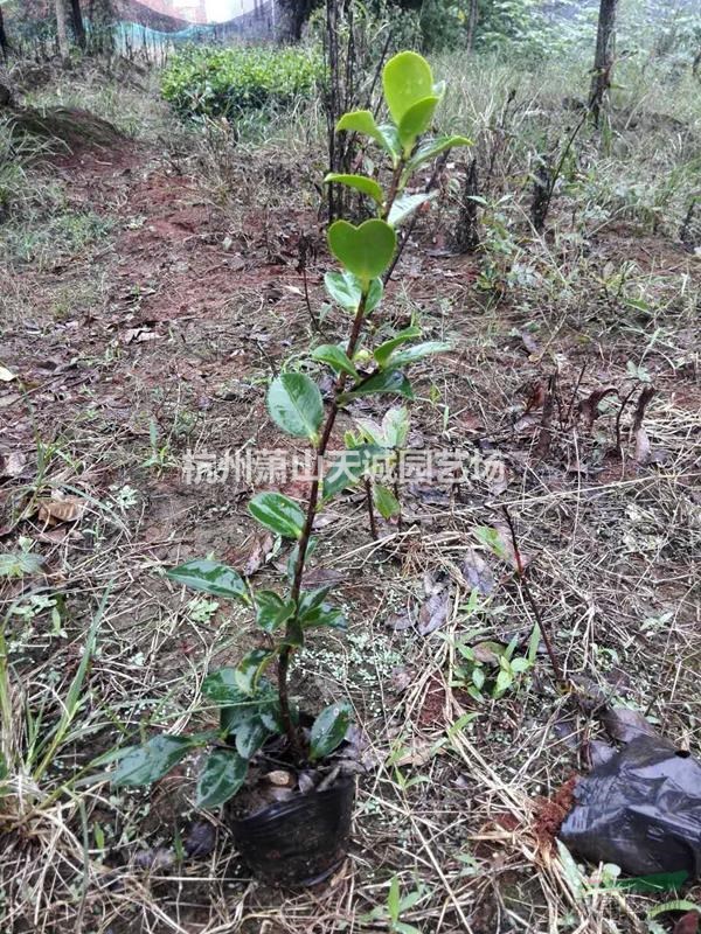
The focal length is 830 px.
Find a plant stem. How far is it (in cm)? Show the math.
Position in the image: (306, 539)
Endpoints: (292, 753), (366, 291)
Span in the image = sqrt((366 - 292)^2 + (753 - 291)^2) = 468 px
True span ≈ 33.8 cm
Depth = focal length * true span / span in the image = 830 * 33.8 / 468 = 59.9 cm
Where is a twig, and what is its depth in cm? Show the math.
Position in the image: (532, 599)
Endpoints: (504, 506), (560, 683)
Span in the image = sqrt((560 - 504)^2 + (683 - 506)^2) = 186 px
True span ≈ 18.7 cm
Depth = focal length * true span / span in the image = 830 * 18.7 / 186 = 83.4 cm
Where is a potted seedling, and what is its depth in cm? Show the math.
Position in the image: (293, 612)
Endpoints: (247, 857), (410, 57)
Span in the image = sqrt((410 - 247)^2 + (857 - 57)^2) = 816 px
True span ≈ 58.1 cm
Depth = focal length * true span / span in the image = 830 * 58.1 / 816 = 59.1 cm
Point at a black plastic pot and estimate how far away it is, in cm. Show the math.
Position in the image: (298, 835)
Endpoints: (245, 862), (354, 800)
Span in the image = sqrt((354 - 245)^2 + (862 - 800)^2) = 125 px
True span ≈ 9.2 cm
Depth = focal length * true span / span in the image = 830 * 9.2 / 125 = 61.1 cm
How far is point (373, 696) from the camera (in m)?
0.770
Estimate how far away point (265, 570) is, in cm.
89.3
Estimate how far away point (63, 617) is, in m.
0.833
